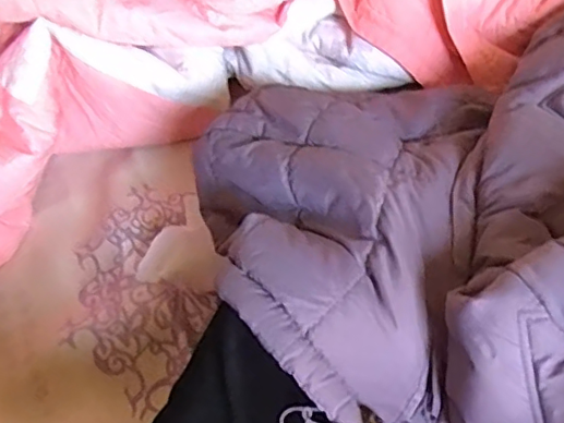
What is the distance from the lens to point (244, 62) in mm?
655

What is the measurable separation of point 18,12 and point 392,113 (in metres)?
0.323

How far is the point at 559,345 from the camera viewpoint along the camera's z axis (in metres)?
0.308

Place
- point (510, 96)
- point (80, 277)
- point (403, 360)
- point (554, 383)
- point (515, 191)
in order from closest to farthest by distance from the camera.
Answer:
point (554, 383) → point (403, 360) → point (515, 191) → point (510, 96) → point (80, 277)

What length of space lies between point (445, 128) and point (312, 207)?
163 mm

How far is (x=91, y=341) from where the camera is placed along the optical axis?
0.538 m

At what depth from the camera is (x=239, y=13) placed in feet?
1.918

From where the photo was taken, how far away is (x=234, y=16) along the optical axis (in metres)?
0.586

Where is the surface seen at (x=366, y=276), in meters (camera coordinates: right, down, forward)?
(0.051, 0.039, 0.362)

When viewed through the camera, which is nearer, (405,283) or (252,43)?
(405,283)

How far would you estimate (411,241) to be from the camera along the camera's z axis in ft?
1.232

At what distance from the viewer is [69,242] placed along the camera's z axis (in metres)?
0.616

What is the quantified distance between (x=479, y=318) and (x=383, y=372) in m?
0.065

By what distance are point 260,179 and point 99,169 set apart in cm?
26.7

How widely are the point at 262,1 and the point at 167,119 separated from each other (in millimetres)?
144

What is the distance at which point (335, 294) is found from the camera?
0.350 m

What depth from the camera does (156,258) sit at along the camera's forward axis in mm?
557

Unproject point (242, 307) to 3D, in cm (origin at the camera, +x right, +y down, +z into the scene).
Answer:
(-2.0, 5.4, 35.0)

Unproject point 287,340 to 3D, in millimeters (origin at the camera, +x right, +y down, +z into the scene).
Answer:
(5, 72, 340)

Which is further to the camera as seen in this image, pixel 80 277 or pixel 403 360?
pixel 80 277

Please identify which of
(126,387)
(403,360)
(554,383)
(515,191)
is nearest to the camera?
(554,383)

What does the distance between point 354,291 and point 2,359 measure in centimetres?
34.1

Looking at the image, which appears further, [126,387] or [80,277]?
[80,277]
